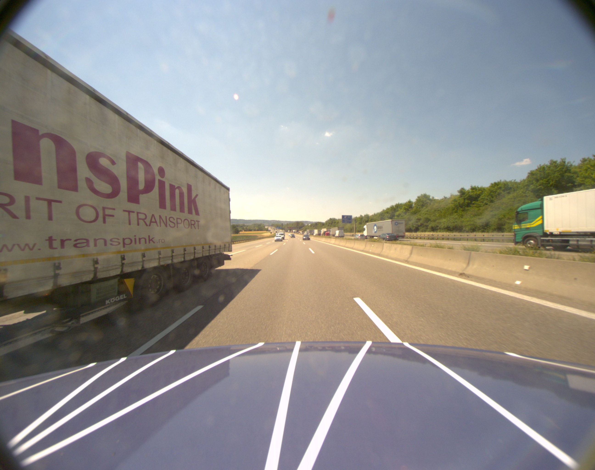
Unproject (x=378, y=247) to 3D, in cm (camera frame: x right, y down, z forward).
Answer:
(564, 75, 1472)

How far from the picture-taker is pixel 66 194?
3011 mm

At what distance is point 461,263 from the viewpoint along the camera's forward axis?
284 inches

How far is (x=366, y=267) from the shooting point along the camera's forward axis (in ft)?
33.3

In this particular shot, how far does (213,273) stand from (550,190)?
53.1m

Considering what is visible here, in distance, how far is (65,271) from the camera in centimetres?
297

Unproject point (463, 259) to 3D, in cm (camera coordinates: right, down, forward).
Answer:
(567, 76, 720)

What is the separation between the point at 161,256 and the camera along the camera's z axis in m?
5.07

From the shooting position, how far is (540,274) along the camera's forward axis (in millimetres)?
4894

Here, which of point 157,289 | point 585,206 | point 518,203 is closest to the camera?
point 157,289

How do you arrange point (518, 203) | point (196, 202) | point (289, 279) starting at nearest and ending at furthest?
1. point (196, 202)
2. point (289, 279)
3. point (518, 203)

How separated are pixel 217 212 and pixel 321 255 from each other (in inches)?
369

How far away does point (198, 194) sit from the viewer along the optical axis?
703 centimetres

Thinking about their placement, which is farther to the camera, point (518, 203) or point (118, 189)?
point (518, 203)

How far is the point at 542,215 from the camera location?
15.4m

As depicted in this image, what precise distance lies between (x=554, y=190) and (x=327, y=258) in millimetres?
48776

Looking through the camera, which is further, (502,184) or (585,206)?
(502,184)

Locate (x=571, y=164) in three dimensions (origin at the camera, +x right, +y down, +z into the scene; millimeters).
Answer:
(44970, -11951, 34478)

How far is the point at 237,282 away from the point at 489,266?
8.04 m

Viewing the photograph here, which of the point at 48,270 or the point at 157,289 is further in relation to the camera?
the point at 157,289

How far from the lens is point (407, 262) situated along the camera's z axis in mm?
10438

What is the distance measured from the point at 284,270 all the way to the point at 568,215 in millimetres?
19243

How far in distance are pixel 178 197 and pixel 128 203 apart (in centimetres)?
179
